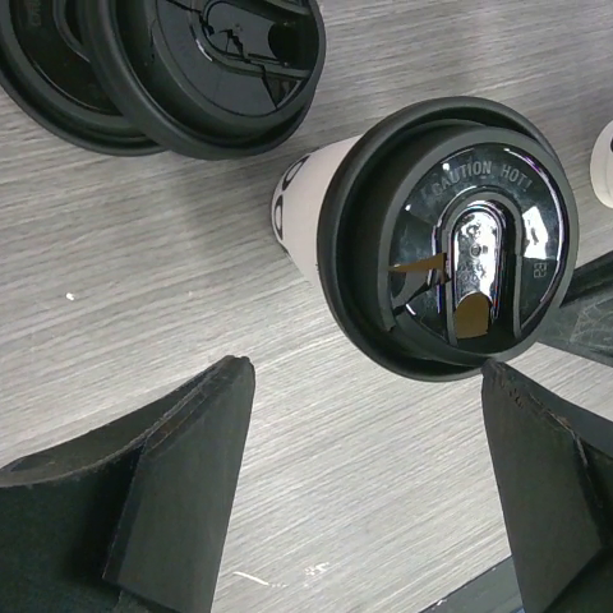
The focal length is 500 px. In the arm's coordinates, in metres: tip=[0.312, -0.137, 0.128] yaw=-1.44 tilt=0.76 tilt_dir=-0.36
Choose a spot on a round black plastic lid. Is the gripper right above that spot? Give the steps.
Round black plastic lid: pixel (31, 41)
Where the gripper would land: (271, 297)
Error right in the picture ~ -0.086 m
Error up in the picture ~ 0.103 m
Picture right, in the arm's axes = (cos(yaw), sin(yaw)) = (cos(-1.44), sin(-1.44)) = (0.130, -0.991)
Picture up, in the arm's axes = (-sin(yaw), cos(yaw)) = (0.991, 0.130)
Move = error right * picture right + error up * picture up = -0.086 * (0.130, -0.991) + 0.103 * (0.991, 0.130) = (0.091, 0.099) m
Target = tip + move = (0.312, -0.137) + (0.091, 0.099) = (0.403, -0.038) m
Distance to move = sqrt(0.091**2 + 0.099**2) = 0.134 m
Lined up (within 0.02 m)? 0.134 >= 0.02, so no
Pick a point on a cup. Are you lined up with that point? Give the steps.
Cup: pixel (431, 224)
Where the gripper would land: (271, 297)
Error right in the picture ~ 0.017 m
Error up in the picture ~ 0.043 m
Picture right, in the arm's axes = (cos(yaw), sin(yaw)) = (cos(-1.44), sin(-1.44)) = (0.130, -0.991)
Picture up, in the arm's axes = (-sin(yaw), cos(yaw)) = (0.991, 0.130)
Move = error right * picture right + error up * picture up = 0.017 * (0.130, -0.991) + 0.043 * (0.991, 0.130) = (0.045, -0.011) m
Target = tip + move = (0.312, -0.137) + (0.045, -0.011) = (0.357, -0.148) m
Distance to move = sqrt(0.045**2 + (-0.011)**2) = 0.046 m
Lined up (within 0.02 m)? 0.046 >= 0.02, so no
